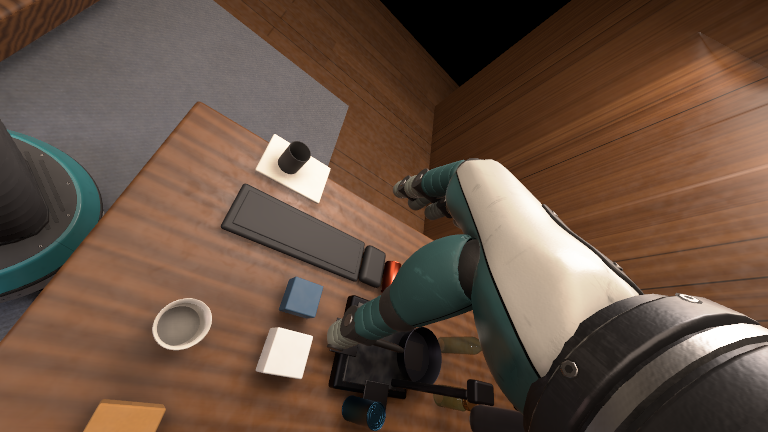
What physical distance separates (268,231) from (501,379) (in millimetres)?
781

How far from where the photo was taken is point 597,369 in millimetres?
52

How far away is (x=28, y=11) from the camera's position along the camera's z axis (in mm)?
1035

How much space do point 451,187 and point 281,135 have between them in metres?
1.886

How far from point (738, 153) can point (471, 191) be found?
1761 mm

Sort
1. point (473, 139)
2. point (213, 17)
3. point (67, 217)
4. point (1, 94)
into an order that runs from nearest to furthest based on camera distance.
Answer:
1. point (67, 217)
2. point (1, 94)
3. point (213, 17)
4. point (473, 139)

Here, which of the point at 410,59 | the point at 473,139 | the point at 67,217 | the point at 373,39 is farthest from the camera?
the point at 410,59

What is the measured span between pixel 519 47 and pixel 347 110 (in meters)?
1.765

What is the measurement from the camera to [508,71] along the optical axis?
256.1cm

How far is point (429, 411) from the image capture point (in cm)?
95.6

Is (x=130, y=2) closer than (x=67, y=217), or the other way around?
(x=67, y=217)

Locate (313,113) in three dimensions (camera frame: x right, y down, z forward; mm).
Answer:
(-526, -764, 2042)

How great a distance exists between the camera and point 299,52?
2176 mm

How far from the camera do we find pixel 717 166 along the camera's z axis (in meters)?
1.156

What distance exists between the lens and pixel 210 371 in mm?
610

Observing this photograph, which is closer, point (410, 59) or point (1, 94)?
point (1, 94)

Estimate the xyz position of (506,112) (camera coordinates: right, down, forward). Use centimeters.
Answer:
(104.1, -87.9, 232.6)

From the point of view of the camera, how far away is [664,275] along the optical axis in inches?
44.53

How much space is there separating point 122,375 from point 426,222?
7.117ft

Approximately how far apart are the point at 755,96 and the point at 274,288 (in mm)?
2050

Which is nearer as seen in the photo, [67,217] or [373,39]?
[67,217]

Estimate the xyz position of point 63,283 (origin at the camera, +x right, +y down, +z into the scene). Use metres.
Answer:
(-0.601, 0.127, 0.513)

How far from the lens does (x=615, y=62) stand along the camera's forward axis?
1.746 m
